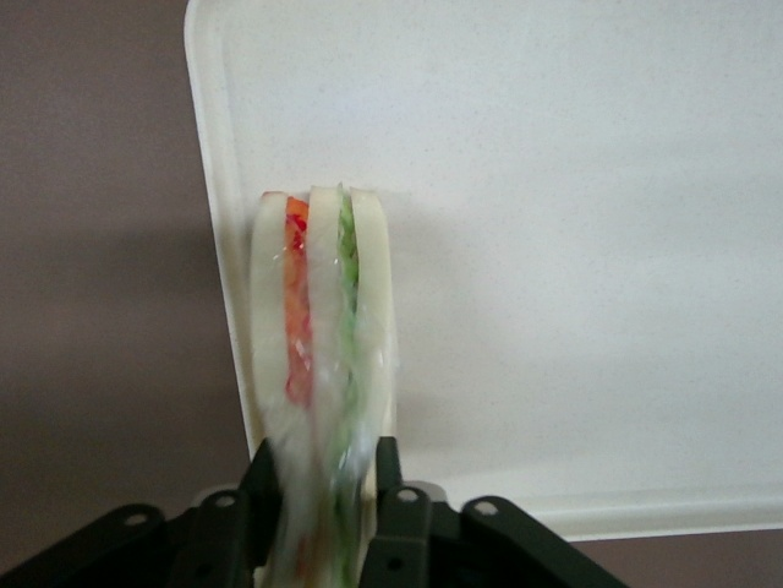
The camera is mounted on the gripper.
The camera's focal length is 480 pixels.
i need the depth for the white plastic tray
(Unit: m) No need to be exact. 0.20 metres.
